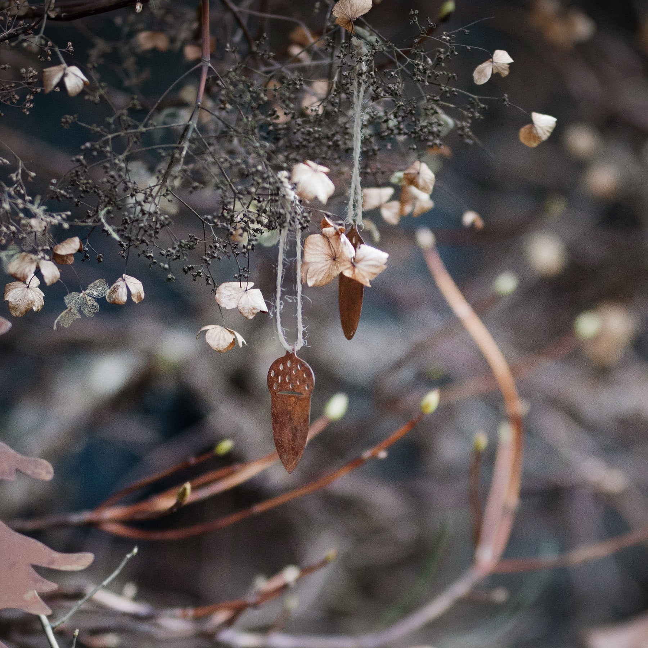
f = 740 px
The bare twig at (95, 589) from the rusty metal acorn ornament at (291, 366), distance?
~13.1 cm

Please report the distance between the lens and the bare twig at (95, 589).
~32.4 cm

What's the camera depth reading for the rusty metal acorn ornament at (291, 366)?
~31.6 cm

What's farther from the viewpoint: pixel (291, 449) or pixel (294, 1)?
pixel (294, 1)

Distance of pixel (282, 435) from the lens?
~31.4 cm

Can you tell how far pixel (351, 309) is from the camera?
~32.1 cm

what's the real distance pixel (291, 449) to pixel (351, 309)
~6.5 cm

